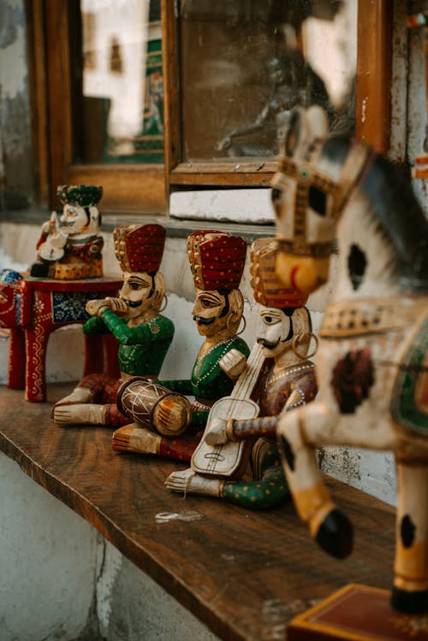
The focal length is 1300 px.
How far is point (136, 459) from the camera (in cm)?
163.7
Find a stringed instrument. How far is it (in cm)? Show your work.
Location: (225, 411)
Opposite edges: (213, 474), (261, 346)
Size in pixels = √((261 − 213)² + (474 − 346)²) = 137 px
Real size ≈ 15.6 cm
Depth = focal length × real size / size in pixels = 1300 × 15.6 / 137 = 148.0 cm
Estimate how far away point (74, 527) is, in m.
2.004
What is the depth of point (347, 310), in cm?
116.2
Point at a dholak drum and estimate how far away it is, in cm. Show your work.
Location: (153, 406)
Opposite edges: (118, 389), (188, 422)
Size in pixels = √((188 − 118)² + (422 − 389)²) = 77 px
Real size ≈ 9.5 cm
Depth = focal length × real size / size in pixels = 1300 × 9.5 / 77 = 160.4 cm
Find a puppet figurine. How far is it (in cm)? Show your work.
Location: (271, 395)
Opposite edges: (235, 502), (274, 244)
Size in pixels = √((274 − 235)² + (502 − 244)²) = 261 px
Real size ≈ 29.6 cm
Depth = focal length × real size / size in pixels = 1300 × 29.6 / 261 = 147.4 cm
